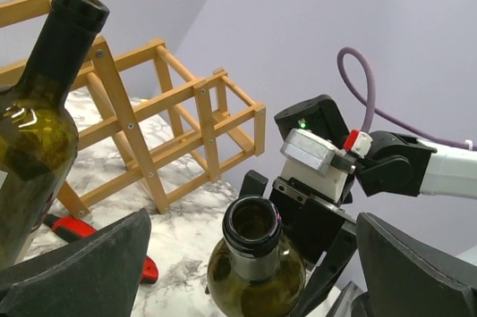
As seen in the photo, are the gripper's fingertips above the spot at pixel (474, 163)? No.
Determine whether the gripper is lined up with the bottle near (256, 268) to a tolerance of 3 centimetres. No.
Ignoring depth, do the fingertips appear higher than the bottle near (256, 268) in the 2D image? Yes.
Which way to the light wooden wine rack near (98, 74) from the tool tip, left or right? Left.
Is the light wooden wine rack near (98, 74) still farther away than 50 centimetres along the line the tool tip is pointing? No.
